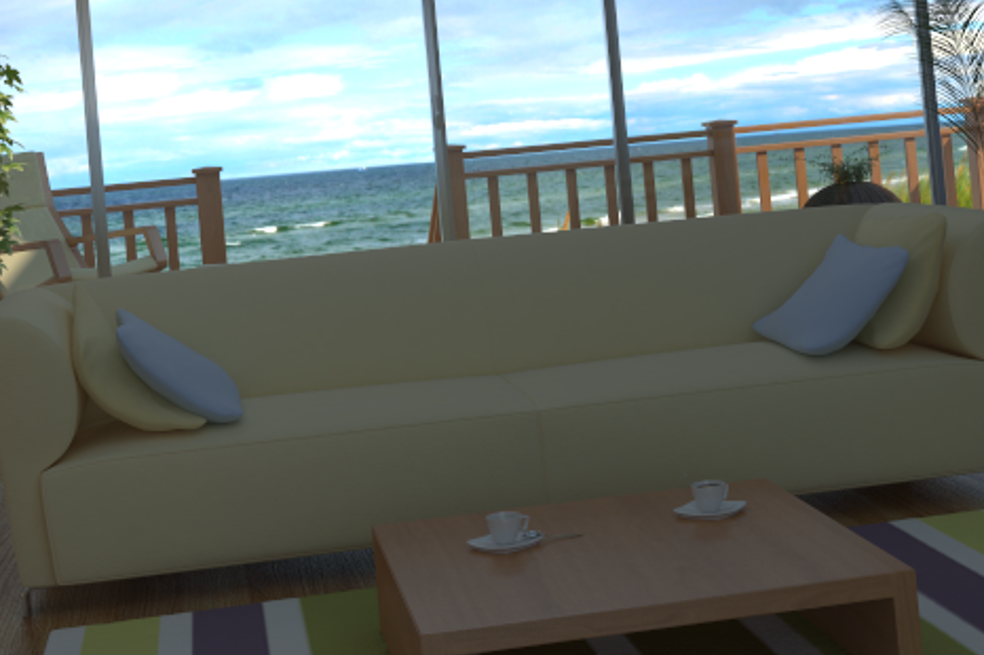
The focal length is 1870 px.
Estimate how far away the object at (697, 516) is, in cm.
351.0
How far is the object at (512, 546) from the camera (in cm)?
339.4
